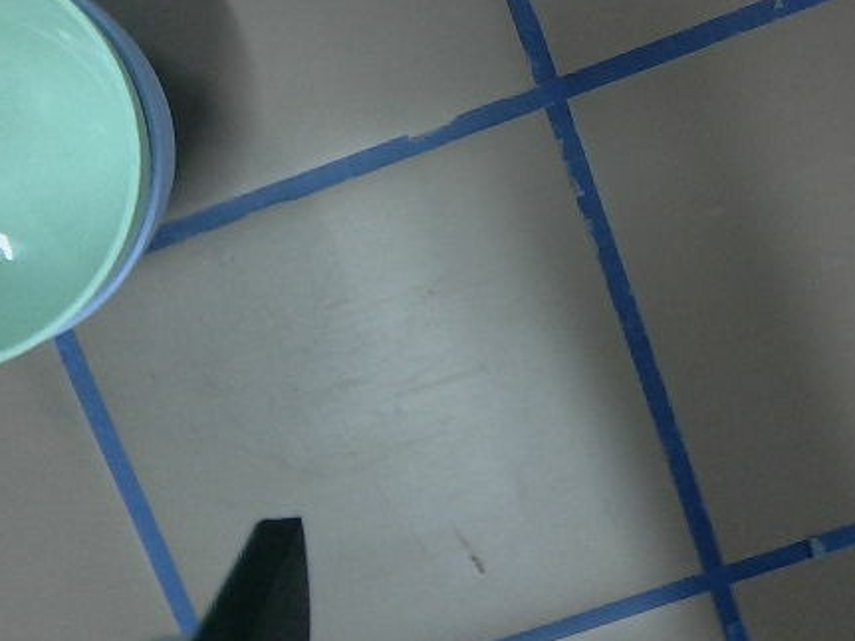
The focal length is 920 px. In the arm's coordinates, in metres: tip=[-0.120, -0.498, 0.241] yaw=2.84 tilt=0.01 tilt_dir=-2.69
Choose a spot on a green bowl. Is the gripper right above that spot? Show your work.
Green bowl: at (8, 131)
Where the gripper would land: (538, 275)
Gap right in the picture ≈ -0.219 m
Gap up in the picture ≈ 0.067 m
Picture right, in the arm's axes = (cos(yaw), sin(yaw)) = (cos(2.84), sin(2.84)) = (-0.955, 0.297)
Picture up, in the arm's axes = (-sin(yaw), cos(yaw)) = (-0.297, -0.955)
Move = gap right * picture right + gap up * picture up = -0.219 * (-0.955, 0.297) + 0.067 * (-0.297, -0.955) = (0.189, -0.129) m
Goal = tip + move = (-0.120, -0.498) + (0.189, -0.129) = (0.069, -0.627) m
Length of the move = sqrt(0.189^2 + (-0.129)^2) = 0.229 m
Lined up (within 0.02 m)? 0.229 >= 0.02, so no
